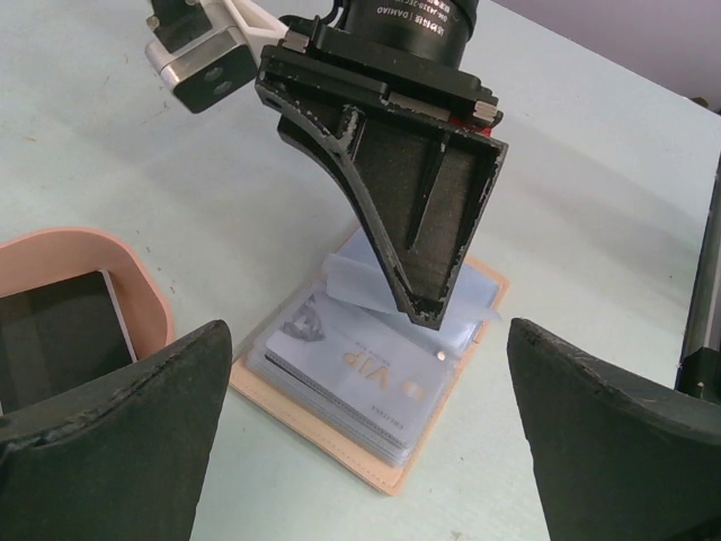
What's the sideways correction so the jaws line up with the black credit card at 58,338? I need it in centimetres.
15.0 cm to the left, approximately.
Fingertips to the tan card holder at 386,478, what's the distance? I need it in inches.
I'd put it at 4.6 in.
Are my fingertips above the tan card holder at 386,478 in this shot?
Yes.
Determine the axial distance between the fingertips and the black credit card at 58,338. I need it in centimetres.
Something like 4.1 cm.
